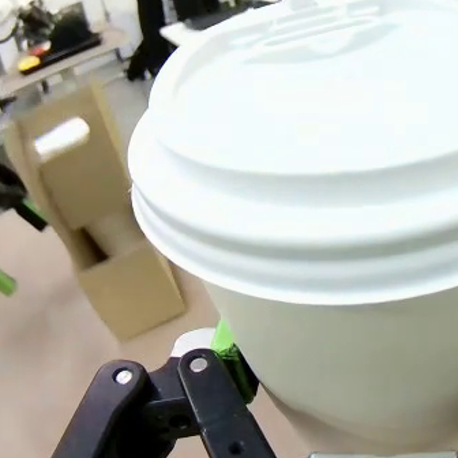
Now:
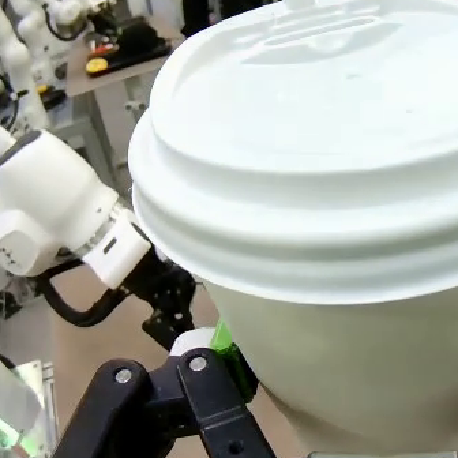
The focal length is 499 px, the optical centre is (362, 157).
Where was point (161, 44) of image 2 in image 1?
[93, 37]
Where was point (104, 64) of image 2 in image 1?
[36, 61]
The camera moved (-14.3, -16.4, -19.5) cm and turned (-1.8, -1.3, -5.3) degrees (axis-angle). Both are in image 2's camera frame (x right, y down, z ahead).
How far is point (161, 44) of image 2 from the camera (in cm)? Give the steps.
Same point in image 1: (93, 37)
Lens distortion: too large to triangulate
Depth by eye ~ 201.8 cm
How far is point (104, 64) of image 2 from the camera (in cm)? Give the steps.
Same point in image 1: (36, 61)
Lens distortion: too large to triangulate
Depth by eye ~ 190.3 cm
